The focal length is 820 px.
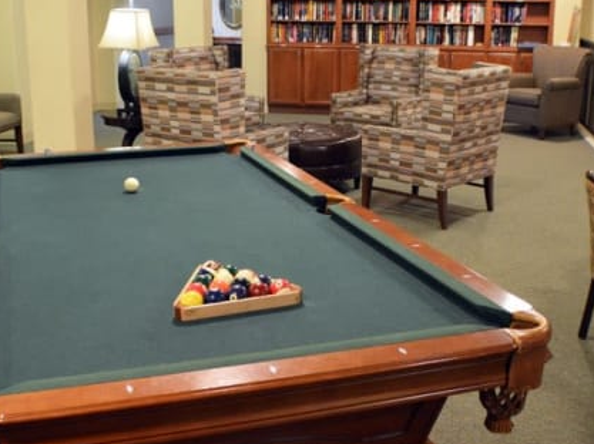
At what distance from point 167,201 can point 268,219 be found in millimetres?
479

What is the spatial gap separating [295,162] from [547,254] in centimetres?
201

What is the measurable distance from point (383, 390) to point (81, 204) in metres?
1.72

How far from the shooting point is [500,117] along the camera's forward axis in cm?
604

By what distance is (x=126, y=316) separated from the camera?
6.54 ft

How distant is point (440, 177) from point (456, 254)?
0.71 meters

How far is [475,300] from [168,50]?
5.93 metres

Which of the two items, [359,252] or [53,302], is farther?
[359,252]

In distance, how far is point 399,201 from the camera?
21.2 ft

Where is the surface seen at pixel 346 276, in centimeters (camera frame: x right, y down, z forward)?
(14, 15, 228)

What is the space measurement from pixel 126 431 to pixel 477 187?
5.46 m

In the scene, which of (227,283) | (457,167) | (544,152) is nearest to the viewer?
(227,283)

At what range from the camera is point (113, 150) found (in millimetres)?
3994

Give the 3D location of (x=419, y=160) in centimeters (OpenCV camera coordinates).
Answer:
(85, -43, 579)

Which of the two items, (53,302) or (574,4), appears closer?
(53,302)

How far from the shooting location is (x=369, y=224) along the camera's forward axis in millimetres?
2641

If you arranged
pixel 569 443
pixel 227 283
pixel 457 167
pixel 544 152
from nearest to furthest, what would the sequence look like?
pixel 227 283 → pixel 569 443 → pixel 457 167 → pixel 544 152

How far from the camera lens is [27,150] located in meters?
8.28

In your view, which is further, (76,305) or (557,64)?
(557,64)

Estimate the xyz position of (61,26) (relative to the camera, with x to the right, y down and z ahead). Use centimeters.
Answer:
(-167, -139, 579)

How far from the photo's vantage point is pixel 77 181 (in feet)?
11.3

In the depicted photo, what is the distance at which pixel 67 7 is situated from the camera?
5.74 m

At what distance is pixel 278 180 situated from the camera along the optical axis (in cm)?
335
